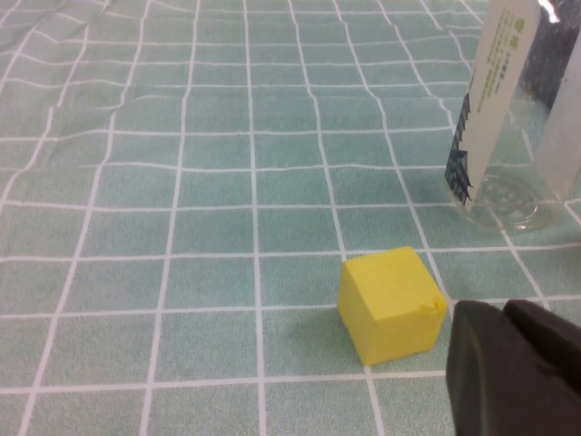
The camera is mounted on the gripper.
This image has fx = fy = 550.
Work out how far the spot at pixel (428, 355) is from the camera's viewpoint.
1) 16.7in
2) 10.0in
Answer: 2
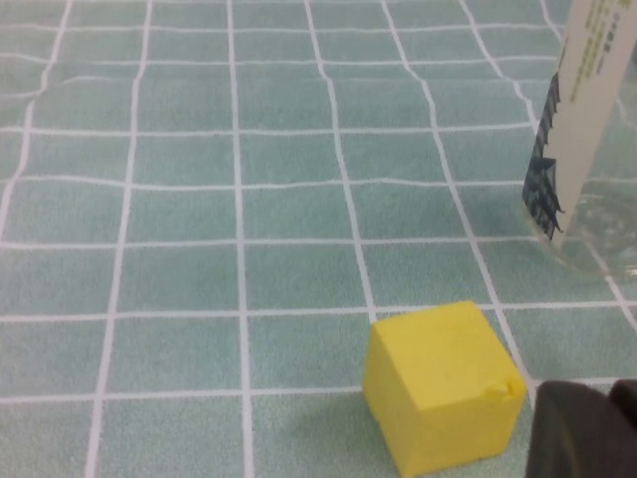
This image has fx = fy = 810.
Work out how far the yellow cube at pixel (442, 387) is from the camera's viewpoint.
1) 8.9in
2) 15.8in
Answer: 1
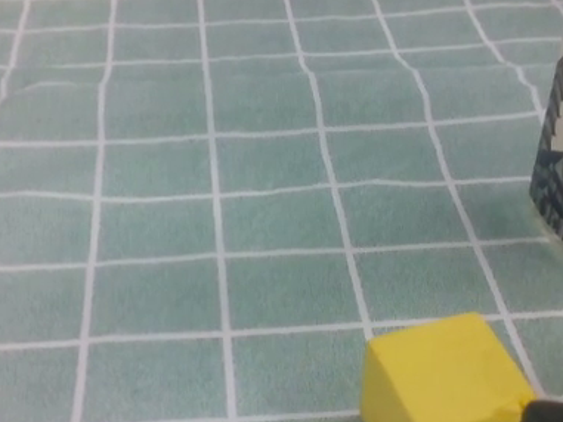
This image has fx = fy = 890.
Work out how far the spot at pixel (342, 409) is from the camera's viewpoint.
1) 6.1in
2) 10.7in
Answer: 2
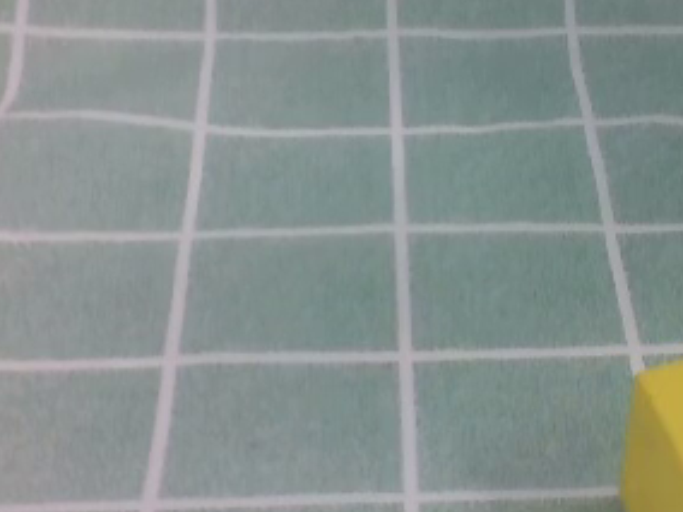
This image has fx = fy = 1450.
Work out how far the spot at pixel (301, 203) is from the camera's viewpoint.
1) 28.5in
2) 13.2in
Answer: 2
